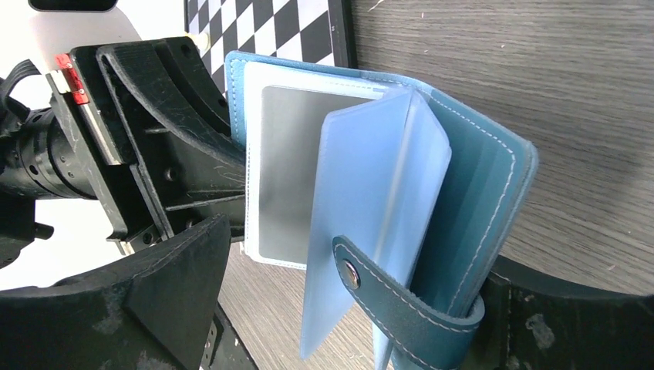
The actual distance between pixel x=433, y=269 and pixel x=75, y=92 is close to sixteen centimetres.
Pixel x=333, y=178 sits ten centimetres from the camera.
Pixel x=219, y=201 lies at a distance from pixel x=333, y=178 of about nine centimetres.
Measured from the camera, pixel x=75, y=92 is fourteen centimetres away.
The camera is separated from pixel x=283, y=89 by thirteen centimetres.
